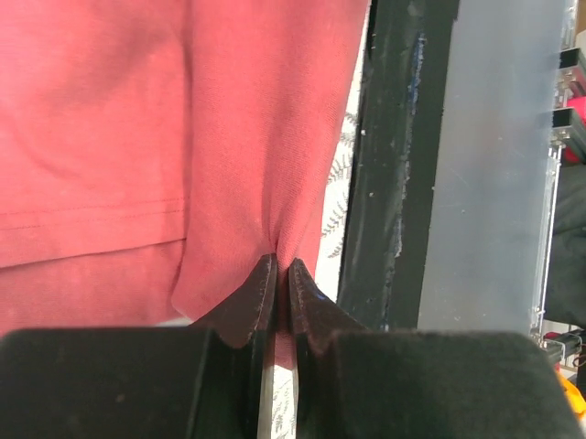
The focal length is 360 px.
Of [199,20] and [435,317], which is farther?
[435,317]

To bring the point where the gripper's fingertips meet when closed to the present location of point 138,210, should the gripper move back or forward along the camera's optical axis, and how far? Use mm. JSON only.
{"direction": "forward", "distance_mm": 21}

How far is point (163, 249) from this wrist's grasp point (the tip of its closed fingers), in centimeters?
6.6

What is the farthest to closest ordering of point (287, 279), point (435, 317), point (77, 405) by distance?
point (435, 317) > point (287, 279) > point (77, 405)

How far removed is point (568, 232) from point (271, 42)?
2.759 feet

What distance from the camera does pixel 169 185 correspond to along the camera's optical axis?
179 mm

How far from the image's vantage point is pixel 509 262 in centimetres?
52.4

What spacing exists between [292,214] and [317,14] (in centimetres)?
8.1

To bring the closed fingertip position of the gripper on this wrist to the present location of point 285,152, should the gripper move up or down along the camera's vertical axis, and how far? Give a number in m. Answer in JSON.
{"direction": "up", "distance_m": 0.047}

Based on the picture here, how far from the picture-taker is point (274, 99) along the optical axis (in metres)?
0.152

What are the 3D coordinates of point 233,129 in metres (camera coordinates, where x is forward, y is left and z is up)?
(0.158, 0.023, 0.041)

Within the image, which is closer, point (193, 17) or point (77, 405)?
point (77, 405)

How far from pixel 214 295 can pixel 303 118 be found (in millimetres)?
87

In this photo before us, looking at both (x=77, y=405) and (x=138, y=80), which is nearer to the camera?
(x=77, y=405)

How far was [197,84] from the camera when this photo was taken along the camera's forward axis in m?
0.165

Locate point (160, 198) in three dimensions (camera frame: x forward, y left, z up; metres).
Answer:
(0.177, 0.062, 0.012)

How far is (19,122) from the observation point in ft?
0.452

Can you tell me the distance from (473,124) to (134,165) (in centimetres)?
39.2

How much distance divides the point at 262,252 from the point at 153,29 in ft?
0.385

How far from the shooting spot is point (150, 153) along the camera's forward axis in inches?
6.81

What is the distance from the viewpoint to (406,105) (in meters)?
0.325

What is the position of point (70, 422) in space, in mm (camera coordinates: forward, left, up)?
(29, 17, -16)

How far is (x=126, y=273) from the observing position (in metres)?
0.168

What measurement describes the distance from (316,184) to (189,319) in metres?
0.098

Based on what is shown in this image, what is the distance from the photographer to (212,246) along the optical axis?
0.529 ft

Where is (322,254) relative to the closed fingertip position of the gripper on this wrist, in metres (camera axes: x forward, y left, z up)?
(0.115, -0.029, -0.005)

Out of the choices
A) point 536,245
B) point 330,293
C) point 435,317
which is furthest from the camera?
point 536,245
